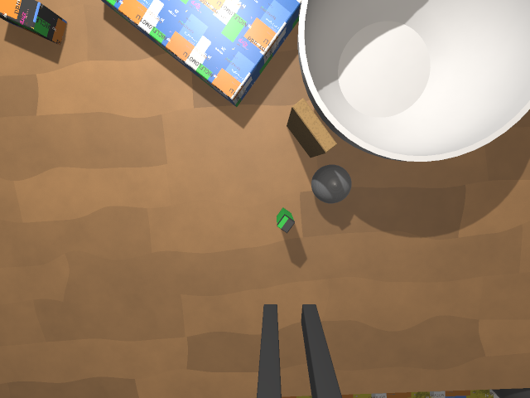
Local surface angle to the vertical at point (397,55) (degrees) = 90 deg
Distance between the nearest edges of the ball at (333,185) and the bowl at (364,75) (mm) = 29mm
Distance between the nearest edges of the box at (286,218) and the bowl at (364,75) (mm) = 89mm
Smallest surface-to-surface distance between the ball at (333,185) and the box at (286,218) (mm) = 34mm
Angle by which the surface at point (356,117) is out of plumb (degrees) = 52 deg
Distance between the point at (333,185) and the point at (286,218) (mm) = 58mm
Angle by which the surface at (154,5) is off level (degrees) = 0 deg
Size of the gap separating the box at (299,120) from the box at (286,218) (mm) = 67mm
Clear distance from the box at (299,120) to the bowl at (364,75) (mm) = 6mm
